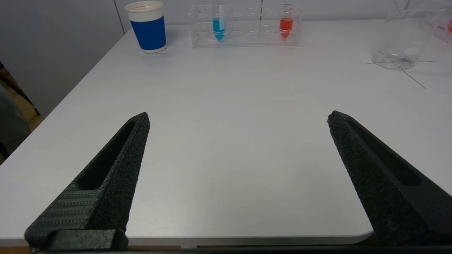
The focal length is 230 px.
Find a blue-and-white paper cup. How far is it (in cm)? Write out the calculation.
Pixel: (145, 11)
Edge pixels: (133, 28), (164, 25)
Size in the image = sqrt((164 - 133)^2 + (28 - 25)^2) = 31 px
True size: about 6.3 cm
Distance = focal length * true size / size in the image = 230 * 6.3 / 31 = 46.7 cm
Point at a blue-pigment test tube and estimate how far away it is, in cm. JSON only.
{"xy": [219, 22], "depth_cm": 50.3}
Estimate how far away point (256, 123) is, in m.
0.32
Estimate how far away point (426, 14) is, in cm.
36.8
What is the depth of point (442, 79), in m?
0.39
